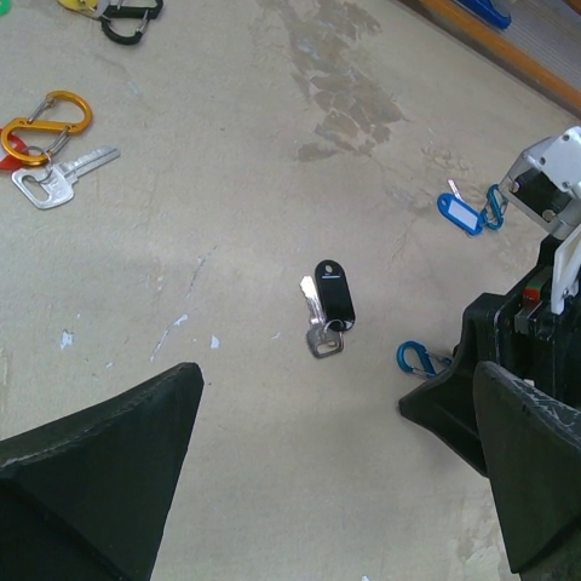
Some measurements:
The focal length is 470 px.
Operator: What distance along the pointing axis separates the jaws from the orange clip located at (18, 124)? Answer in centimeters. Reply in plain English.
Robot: Along the tool axis, the orange clip located at (18, 124) sits beyond the tool tip by 13.8cm.
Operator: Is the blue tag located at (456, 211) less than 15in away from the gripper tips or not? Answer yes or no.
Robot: yes
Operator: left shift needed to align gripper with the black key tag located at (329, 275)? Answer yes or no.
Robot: yes
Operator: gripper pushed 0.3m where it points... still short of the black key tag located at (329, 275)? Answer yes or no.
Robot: no
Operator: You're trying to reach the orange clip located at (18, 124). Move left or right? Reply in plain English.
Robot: From the hand's current position, the orange clip located at (18, 124) is to the left.
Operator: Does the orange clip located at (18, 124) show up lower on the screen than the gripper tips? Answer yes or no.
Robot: No.
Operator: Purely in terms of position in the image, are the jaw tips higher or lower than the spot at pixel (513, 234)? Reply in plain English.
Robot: In the image, the jaw tips appear lower than the spot at pixel (513, 234).
